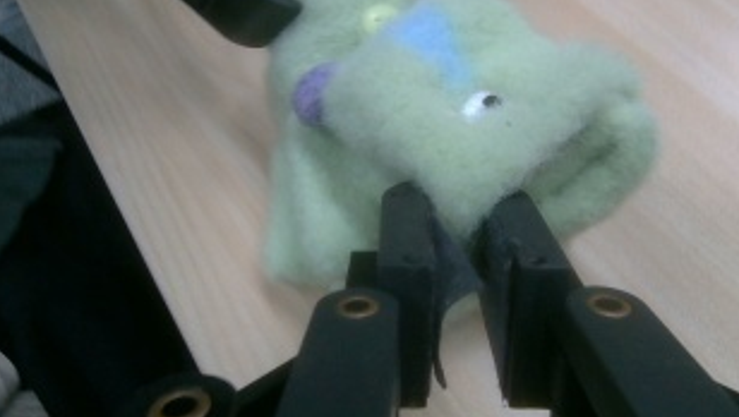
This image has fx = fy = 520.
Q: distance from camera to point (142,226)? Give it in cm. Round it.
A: 17 cm
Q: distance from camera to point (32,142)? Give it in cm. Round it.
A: 29 cm
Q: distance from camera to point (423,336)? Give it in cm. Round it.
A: 7 cm
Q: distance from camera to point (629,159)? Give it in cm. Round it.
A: 9 cm
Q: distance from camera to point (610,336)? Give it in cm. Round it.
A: 6 cm
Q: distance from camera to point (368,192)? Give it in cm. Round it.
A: 10 cm
